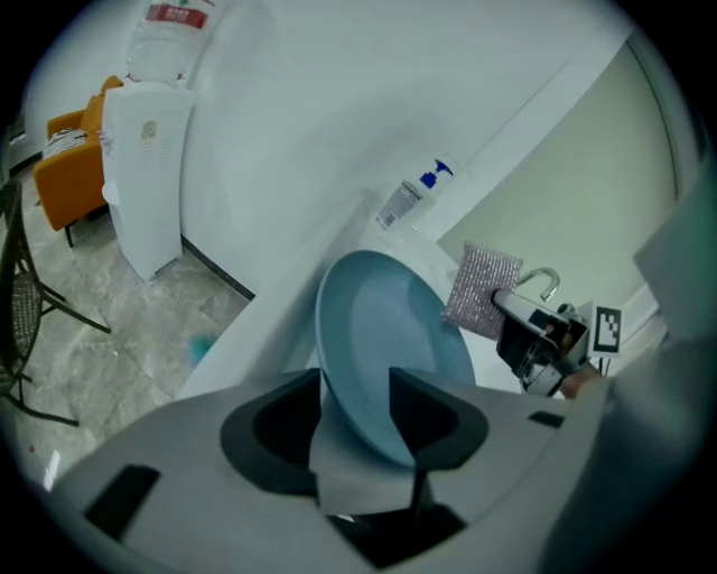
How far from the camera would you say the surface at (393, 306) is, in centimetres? 22.9 centimetres.
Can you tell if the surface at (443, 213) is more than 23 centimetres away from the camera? yep
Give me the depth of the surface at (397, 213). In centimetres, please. I'd estimate 32.7 centimetres.
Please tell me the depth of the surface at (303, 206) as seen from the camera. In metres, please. Around 0.476 metres.
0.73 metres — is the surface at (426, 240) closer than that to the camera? yep
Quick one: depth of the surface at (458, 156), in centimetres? Approximately 30.9 centimetres.
